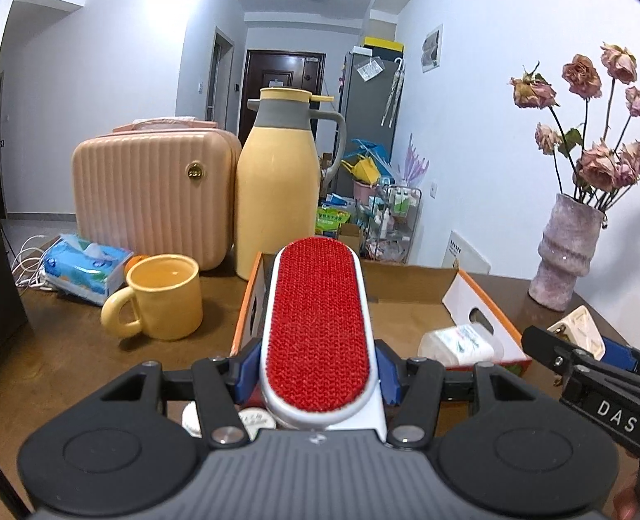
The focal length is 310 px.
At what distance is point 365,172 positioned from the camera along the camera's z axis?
258.6 cm

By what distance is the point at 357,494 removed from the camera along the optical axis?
0.042 m

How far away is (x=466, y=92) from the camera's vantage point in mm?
1382

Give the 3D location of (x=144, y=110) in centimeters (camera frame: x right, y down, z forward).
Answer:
(-156.1, -134.9, 220.2)

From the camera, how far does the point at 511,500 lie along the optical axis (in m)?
0.033

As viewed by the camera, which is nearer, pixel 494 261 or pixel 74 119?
pixel 494 261

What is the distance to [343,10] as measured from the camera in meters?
3.158

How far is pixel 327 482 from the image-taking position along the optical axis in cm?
4.5

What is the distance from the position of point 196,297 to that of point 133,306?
8.7 cm

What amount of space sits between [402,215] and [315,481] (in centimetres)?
204.6

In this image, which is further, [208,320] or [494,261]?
[494,261]

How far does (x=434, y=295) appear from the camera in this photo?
0.503 metres

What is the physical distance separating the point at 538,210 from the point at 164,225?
3.635 feet

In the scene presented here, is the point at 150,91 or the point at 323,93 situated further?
the point at 323,93

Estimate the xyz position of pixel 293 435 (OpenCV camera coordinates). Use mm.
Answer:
(-6, 38, 59)

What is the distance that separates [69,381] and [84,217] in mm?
316

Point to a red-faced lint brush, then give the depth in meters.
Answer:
(318,320), 0.145 meters

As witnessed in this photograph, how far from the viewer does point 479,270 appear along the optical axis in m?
1.225
